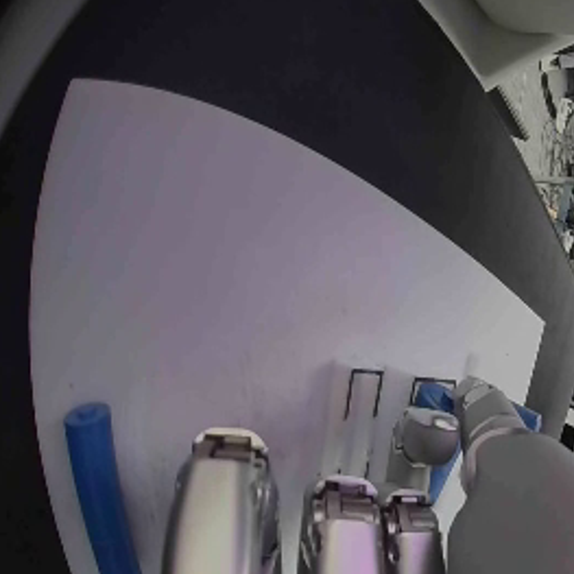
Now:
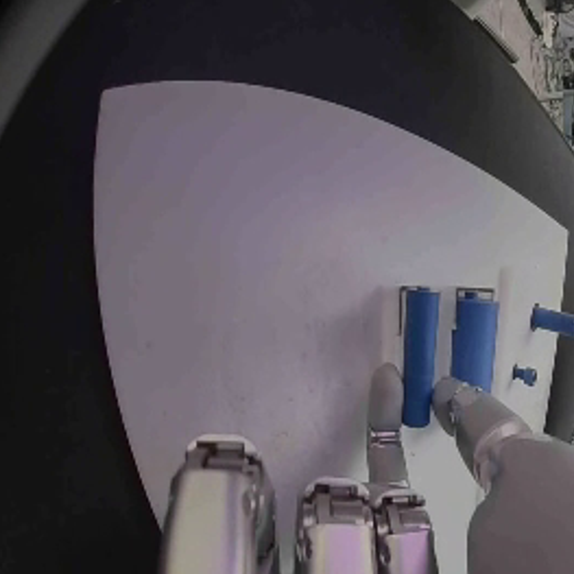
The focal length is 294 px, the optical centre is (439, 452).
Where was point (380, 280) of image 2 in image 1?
[334, 354]
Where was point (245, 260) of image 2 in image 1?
[186, 309]
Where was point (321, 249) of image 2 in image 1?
[273, 311]
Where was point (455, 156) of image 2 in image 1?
[440, 232]
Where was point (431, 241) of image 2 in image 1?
[397, 319]
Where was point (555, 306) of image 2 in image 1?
[519, 399]
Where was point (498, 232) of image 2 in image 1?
[472, 319]
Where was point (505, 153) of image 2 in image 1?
[494, 238]
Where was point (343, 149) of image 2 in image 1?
[318, 202]
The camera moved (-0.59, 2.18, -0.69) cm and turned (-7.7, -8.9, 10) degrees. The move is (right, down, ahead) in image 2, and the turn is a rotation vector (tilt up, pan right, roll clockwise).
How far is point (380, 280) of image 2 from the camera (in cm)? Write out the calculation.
Match in image 1: (334, 354)
Lens distortion: too large to triangulate
Depth ≈ 13.0 cm
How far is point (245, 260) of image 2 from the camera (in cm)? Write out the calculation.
Match in image 1: (186, 309)
Lens distortion: too large to triangulate
Depth ≈ 8.1 cm
